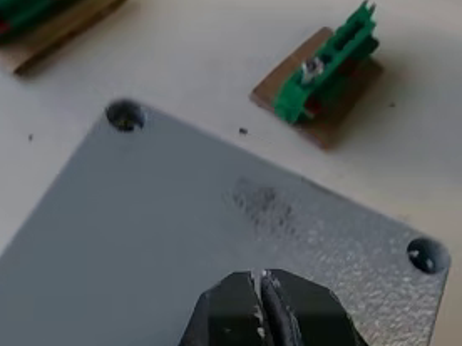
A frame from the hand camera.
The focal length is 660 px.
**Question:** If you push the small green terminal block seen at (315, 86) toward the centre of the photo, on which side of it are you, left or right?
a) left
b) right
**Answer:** b) right

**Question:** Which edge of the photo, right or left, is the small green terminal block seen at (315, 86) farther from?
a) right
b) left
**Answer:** b) left

